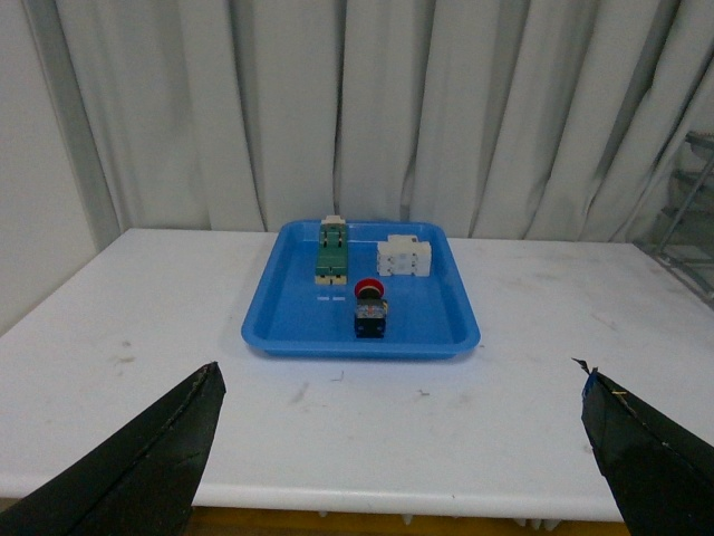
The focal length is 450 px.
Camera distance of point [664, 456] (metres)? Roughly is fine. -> 0.08 m
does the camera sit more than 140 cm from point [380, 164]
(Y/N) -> N
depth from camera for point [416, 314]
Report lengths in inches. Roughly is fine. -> 22 in
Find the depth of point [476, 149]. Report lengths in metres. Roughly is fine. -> 0.66 m
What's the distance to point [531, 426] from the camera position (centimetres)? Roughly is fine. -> 42 cm
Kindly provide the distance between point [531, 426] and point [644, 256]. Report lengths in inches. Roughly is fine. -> 18 in
